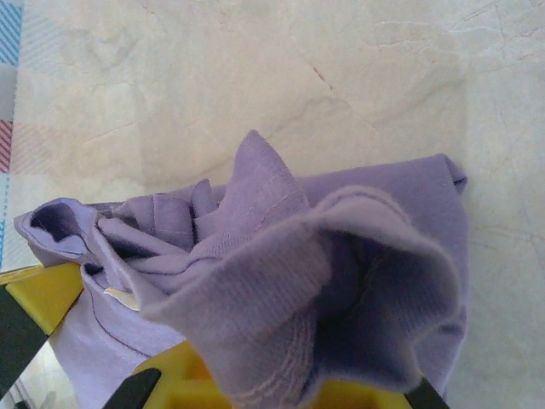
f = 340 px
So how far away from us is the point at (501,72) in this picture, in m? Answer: Somewhere near 0.124 m.
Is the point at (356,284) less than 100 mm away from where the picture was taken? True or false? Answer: True.
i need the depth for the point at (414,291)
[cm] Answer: 6.2 cm, roughly.
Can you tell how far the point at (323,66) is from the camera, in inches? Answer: About 6.7 in from the camera.
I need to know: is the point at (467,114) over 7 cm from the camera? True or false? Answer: True.
